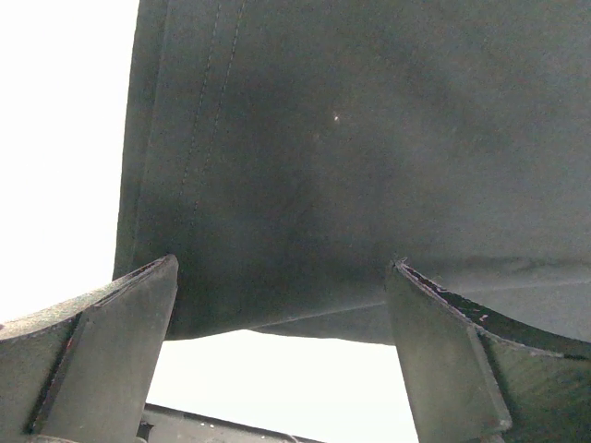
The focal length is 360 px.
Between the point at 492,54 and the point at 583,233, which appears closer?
the point at 492,54

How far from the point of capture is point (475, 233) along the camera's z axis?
0.596 ft

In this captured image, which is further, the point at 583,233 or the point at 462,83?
the point at 583,233

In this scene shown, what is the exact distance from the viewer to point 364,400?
0.25 metres

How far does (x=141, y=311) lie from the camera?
11.5 centimetres

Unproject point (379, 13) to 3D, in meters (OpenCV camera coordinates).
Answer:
(0.029, -0.070, 0.120)

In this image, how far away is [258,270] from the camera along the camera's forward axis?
169 millimetres

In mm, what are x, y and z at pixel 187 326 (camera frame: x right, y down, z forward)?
(-53, 51, 180)

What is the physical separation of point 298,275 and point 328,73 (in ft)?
0.30

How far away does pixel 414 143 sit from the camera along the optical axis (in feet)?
0.50

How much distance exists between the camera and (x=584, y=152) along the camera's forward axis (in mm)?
167

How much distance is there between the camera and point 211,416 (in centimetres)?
22.9

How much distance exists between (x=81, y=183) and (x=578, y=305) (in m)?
0.28

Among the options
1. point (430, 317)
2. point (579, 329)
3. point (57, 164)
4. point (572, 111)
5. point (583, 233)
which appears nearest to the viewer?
point (430, 317)

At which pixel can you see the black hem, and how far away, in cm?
(217,318), 18.0 cm

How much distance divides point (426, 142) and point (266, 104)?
2.72 inches

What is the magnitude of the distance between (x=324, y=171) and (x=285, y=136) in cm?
2.3

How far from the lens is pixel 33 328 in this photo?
0.08m
